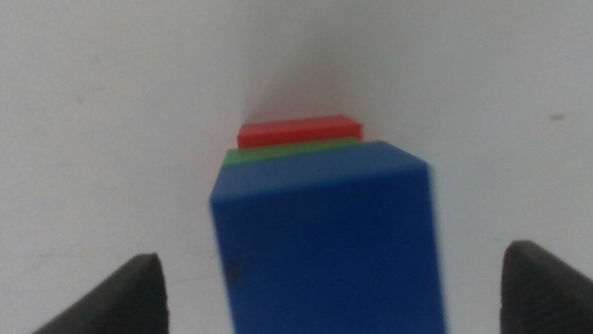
Between the blue cube at (328,252) and the point at (195,127), what's closest to the camera? Format: JSON -> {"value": "blue cube at (328,252)"}
Estimate how far the blue cube at (328,252) lies from the point at (512,327) in the physical scene. Report lengths in millimeters. Format: JSON -> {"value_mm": 61}
Is the point at (210,90) or is the point at (512,327) the farther one from the camera? Format: JSON -> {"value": "point at (210,90)"}
Which is at less depth: the point at (341,327) or the point at (60,294)? Format: JSON -> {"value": "point at (341,327)"}
